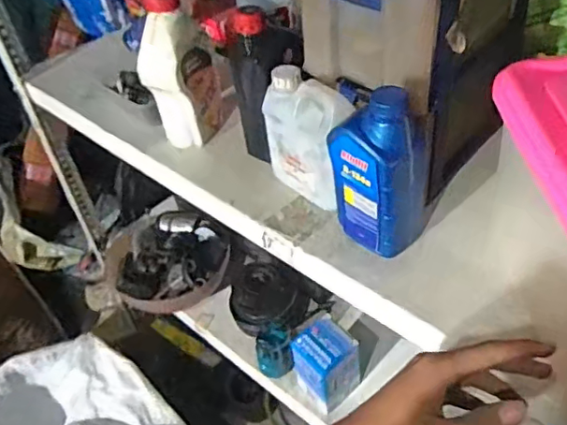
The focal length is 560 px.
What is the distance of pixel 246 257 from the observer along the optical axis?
1.221m

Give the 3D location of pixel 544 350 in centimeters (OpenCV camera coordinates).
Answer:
(19.5, 10.3, 39.5)

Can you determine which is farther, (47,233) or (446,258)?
(47,233)

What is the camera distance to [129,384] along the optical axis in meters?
1.179

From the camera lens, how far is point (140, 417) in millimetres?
1128

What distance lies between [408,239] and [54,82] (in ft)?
2.250

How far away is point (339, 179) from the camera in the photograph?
25.47 inches

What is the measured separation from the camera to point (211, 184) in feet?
2.843

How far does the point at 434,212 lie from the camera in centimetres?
71.6

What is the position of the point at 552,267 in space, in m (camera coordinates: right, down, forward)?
(0.293, 0.060, 0.567)

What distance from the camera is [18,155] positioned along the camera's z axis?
1.477m

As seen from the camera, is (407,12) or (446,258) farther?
(446,258)

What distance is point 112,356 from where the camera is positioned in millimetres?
1206

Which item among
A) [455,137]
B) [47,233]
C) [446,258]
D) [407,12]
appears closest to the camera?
[407,12]

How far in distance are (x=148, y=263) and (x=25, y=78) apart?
400mm

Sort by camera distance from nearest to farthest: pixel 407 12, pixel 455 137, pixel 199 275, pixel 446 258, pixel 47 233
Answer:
pixel 407 12 → pixel 446 258 → pixel 455 137 → pixel 199 275 → pixel 47 233

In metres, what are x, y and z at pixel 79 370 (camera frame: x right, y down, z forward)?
(-0.383, 0.305, 1.211)

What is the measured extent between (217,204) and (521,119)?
1.440 ft

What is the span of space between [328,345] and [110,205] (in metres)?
0.718

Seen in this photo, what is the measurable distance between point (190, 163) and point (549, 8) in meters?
0.563

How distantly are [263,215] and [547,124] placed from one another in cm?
39.7

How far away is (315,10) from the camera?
0.633 meters

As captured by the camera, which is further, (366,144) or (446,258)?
(446,258)
